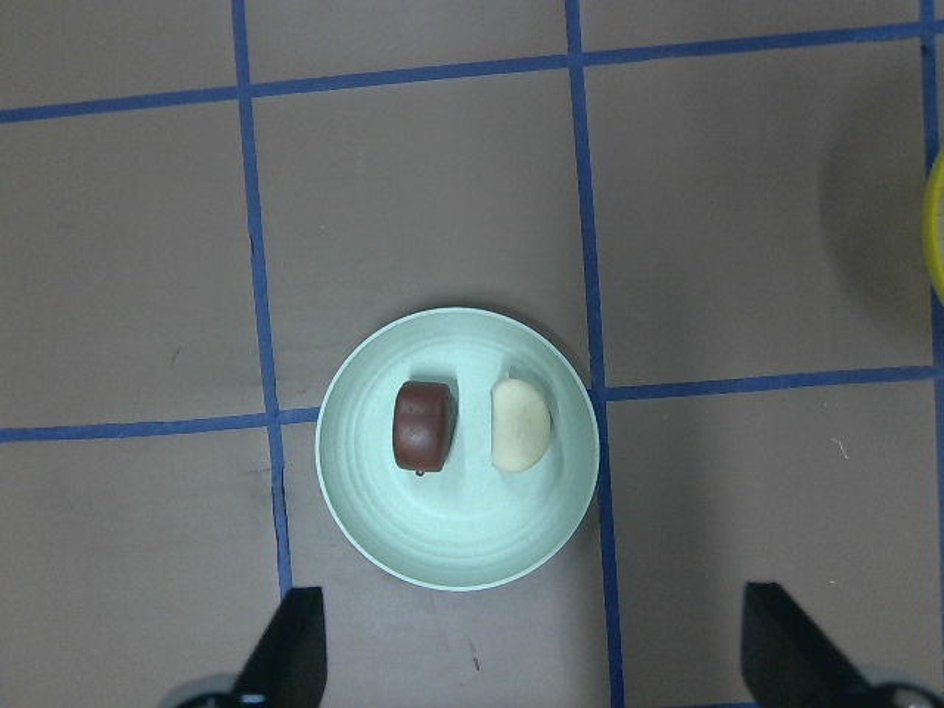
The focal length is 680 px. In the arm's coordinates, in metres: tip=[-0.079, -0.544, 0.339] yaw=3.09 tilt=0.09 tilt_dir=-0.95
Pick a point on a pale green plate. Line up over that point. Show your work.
Pale green plate: pixel (463, 527)
Spot straight below the gripper: (521, 425)
Gap right in the image ≈ -0.043 m
Gap up in the image ≈ -0.080 m
Image right, in the arm's axes = (cos(yaw), sin(yaw)) = (cos(3.09), sin(3.09)) = (-0.999, 0.052)
Image up, in the arm's axes = (-sin(yaw), cos(yaw)) = (-0.052, -0.999)
Move = gap right × image right + gap up × image up = -0.043 × (-0.999, 0.052) + (-0.080) × (-0.052, -0.999) = (0.047, 0.078) m
Goal = tip + move = (-0.079, -0.544) + (0.047, 0.078) = (-0.032, -0.466) m
Length of the move = √(0.047² + 0.078²) = 0.091 m
Already lined up (within 0.02 m)? 0.091 ≥ 0.02, so no
